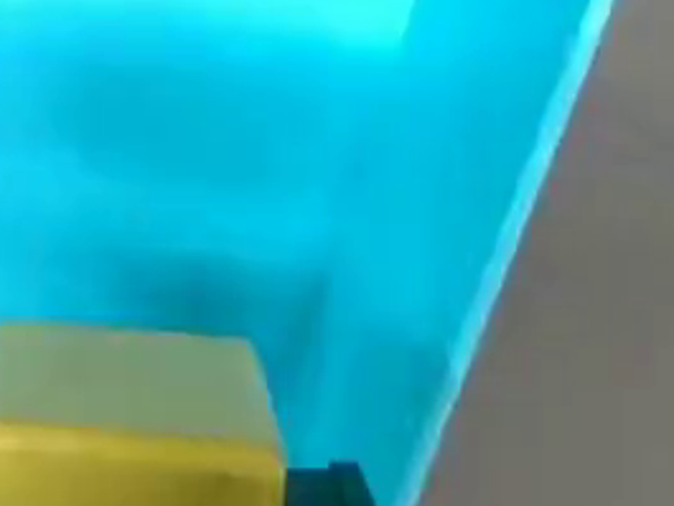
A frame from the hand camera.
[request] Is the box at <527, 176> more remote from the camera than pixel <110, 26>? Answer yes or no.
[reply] No
